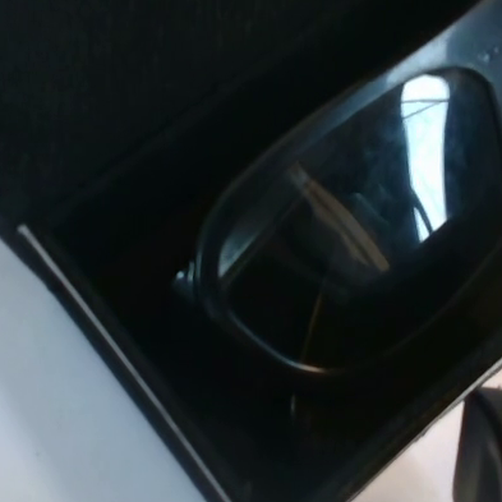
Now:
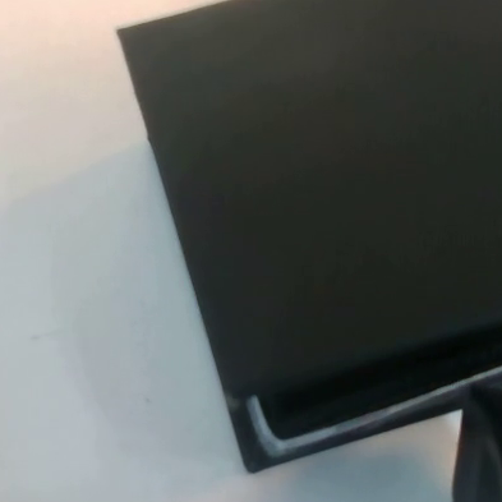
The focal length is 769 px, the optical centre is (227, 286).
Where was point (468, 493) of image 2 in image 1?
on the gripper
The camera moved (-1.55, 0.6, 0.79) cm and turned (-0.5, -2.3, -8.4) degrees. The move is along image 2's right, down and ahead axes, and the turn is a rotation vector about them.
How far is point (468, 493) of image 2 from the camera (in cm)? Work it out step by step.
Same point in image 1: it moves with the camera, so can't triangulate
Depth by eye ≈ 10.9 cm
